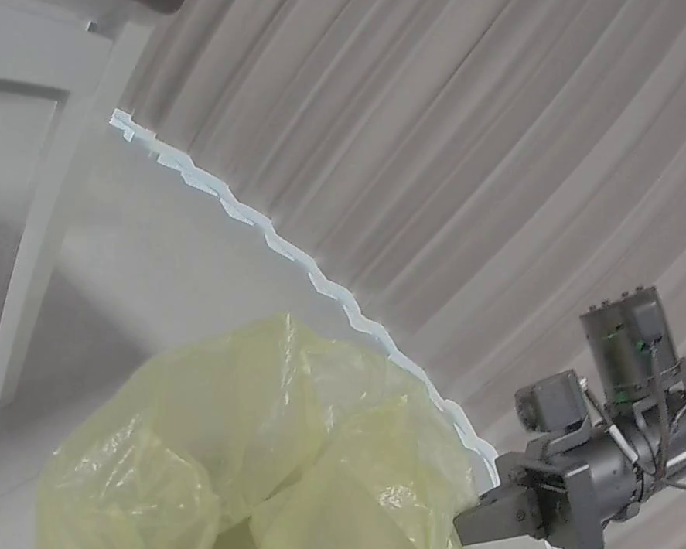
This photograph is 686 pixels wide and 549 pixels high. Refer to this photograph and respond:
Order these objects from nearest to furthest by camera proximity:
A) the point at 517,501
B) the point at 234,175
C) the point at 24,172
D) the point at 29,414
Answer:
the point at 517,501 < the point at 29,414 < the point at 24,172 < the point at 234,175

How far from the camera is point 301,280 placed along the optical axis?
1387mm

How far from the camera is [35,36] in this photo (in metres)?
0.170

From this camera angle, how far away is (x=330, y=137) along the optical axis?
1473 mm

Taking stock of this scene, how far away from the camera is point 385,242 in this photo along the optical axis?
4.750ft

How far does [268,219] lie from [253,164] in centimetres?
21.6

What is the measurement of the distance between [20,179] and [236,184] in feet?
2.881

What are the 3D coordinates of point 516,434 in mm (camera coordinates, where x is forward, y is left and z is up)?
(1343, -625, -501)

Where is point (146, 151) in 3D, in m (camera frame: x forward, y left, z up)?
(1.498, 0.736, 0.533)

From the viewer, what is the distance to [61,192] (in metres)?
0.253

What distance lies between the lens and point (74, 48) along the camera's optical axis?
0.650ft

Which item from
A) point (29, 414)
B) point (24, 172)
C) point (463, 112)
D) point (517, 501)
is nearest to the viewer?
point (517, 501)

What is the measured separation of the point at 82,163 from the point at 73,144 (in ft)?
0.062

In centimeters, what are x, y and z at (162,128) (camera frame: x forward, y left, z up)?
(156.0, 68.7, 63.8)

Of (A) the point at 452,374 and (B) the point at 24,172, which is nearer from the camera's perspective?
(B) the point at 24,172

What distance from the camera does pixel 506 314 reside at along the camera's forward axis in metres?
1.336

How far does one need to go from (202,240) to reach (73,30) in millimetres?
929

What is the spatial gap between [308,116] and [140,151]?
0.638 m

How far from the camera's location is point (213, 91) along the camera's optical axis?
1.548m

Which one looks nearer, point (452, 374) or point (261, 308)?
point (261, 308)

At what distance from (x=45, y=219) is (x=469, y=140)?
1343 mm

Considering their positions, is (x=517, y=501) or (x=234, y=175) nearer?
(x=517, y=501)

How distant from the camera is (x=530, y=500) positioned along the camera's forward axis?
0.717 ft
